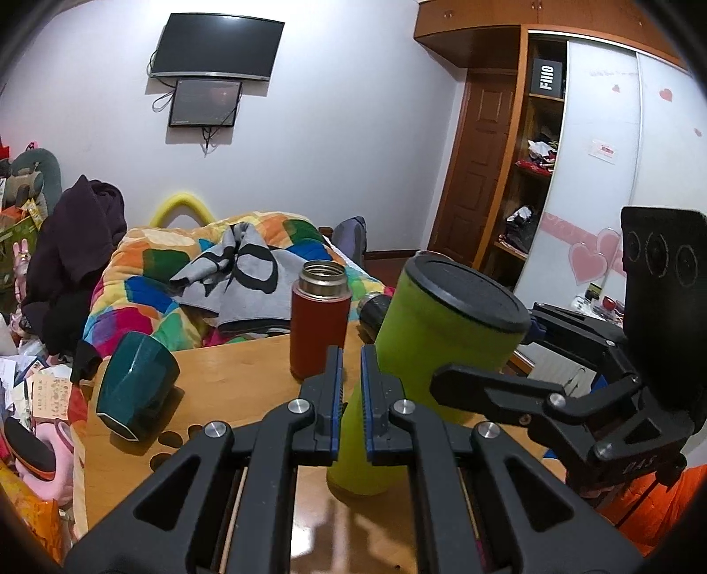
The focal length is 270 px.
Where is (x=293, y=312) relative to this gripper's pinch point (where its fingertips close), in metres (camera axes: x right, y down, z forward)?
(-0.060, -0.009, 0.134)

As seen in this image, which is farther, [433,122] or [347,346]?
[433,122]

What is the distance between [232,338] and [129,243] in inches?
21.17

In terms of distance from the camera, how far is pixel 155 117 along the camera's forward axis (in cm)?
101.5

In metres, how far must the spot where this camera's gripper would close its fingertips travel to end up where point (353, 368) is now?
0.203

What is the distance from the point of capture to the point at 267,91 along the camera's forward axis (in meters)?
1.309

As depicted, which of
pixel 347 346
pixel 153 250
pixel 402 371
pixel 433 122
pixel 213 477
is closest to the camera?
pixel 213 477

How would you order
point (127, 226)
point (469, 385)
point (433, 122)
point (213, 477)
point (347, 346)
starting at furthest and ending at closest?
point (433, 122)
point (127, 226)
point (347, 346)
point (469, 385)
point (213, 477)

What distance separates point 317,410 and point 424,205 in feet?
8.731

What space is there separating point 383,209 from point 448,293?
7.478ft

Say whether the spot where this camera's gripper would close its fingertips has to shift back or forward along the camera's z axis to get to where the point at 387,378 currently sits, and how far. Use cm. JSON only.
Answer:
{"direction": "back", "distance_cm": 3.2}

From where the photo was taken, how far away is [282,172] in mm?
1654

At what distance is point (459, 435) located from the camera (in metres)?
0.070

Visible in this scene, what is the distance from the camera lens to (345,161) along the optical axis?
1857mm

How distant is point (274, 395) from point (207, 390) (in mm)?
74

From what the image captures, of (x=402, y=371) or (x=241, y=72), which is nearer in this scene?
(x=402, y=371)

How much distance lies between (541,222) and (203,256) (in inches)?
58.98

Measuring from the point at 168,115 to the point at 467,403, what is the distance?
5.904ft

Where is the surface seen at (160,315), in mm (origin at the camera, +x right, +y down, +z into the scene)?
(-437, 66, 500)

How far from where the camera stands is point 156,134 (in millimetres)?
1074

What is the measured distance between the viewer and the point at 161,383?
7.52 inches

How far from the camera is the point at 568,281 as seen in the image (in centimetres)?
107.3

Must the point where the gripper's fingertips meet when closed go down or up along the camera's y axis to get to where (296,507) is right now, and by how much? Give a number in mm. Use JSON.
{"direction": "down", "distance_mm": 135}

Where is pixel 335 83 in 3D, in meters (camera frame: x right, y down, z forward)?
(-0.127, -1.397, 1.494)

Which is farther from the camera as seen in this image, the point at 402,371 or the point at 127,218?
the point at 127,218

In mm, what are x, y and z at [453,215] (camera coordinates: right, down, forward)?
(927, -658, 2356)

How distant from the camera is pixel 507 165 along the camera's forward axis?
1235 mm
